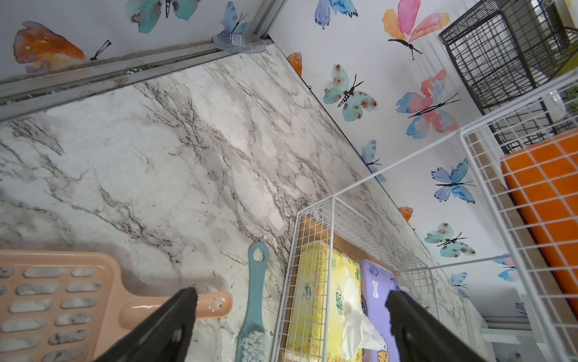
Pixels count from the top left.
Alignment to the peach scoop at pixel 62,300, two components please: lateral and vertical.
a) left by 169 mm and down by 51 mm b) left by 169 mm and up by 51 mm c) right by 169 mm and up by 51 mm d) right by 169 mm and down by 51 mm
a
Looking at the image, how far left or right of the fingertips is the teal brush at pixel 255,297?
a) left by 44 mm b) right by 44 mm
a
Estimate how far from the lens the teal brush at pixel 255,297 is.
a) 409 mm b) 247 mm
b
